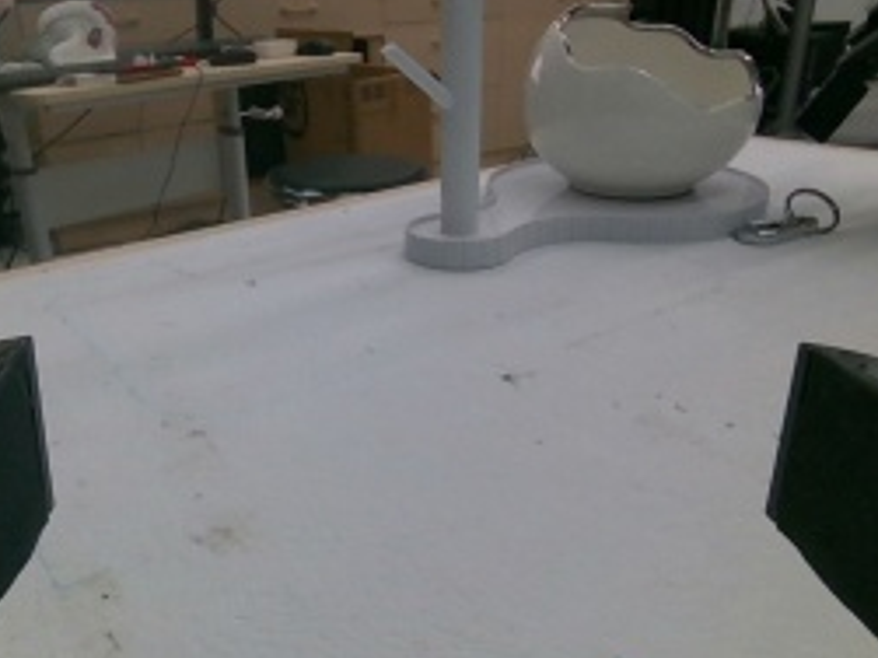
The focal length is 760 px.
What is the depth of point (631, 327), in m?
0.314
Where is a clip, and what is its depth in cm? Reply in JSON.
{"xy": [771, 232], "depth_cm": 41.4}
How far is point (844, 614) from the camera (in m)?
0.168
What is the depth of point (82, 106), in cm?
134.3
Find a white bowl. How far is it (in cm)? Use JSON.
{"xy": [645, 99], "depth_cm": 40.1}
